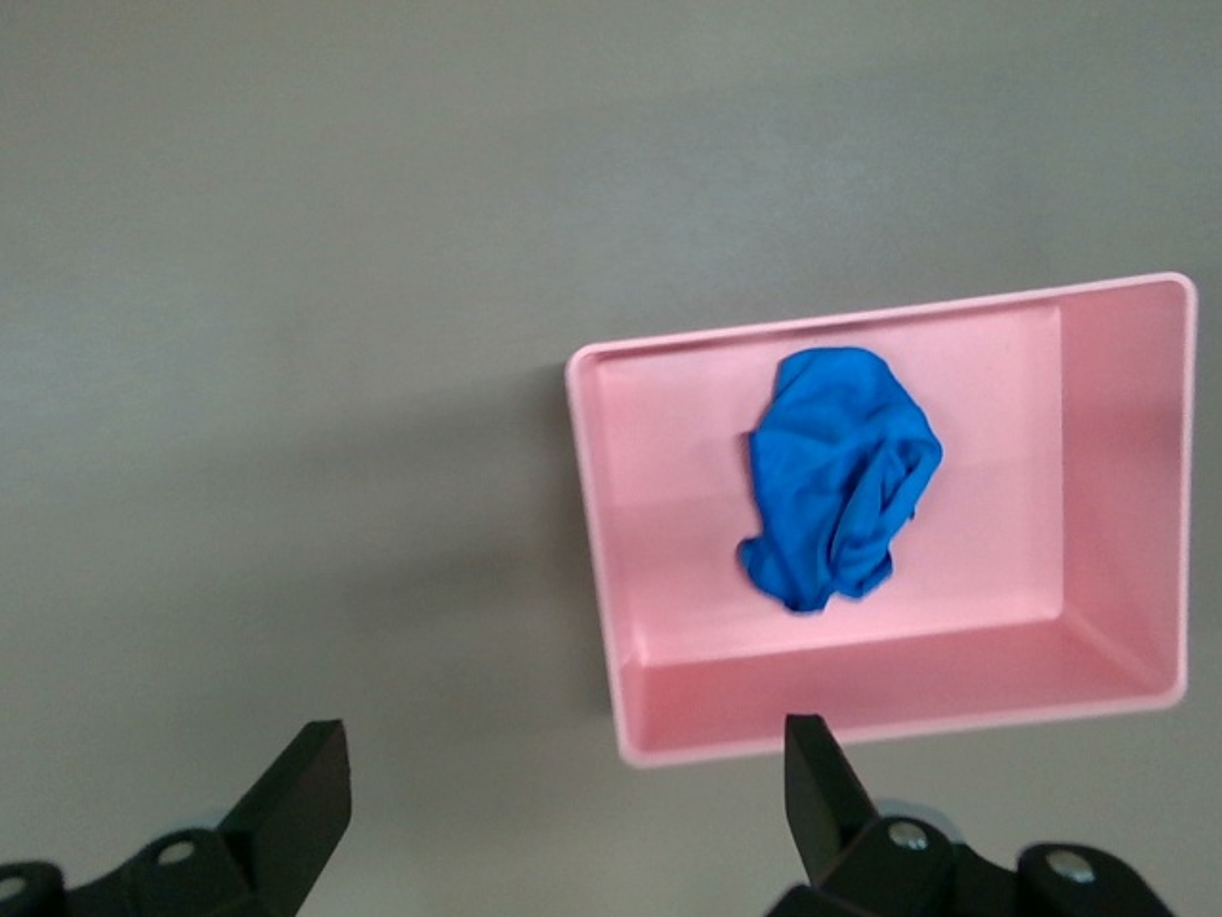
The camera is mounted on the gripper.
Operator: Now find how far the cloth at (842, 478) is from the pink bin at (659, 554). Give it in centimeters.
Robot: Approximately 13.1 centimeters.
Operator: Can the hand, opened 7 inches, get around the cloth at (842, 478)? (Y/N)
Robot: Y
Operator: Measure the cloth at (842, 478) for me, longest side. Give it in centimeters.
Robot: Estimated 16.5 centimeters.
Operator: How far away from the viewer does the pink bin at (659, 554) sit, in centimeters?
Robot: 50.1 centimeters from the camera.
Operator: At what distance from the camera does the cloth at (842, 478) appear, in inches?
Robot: Roughly 17.8 inches from the viewpoint.
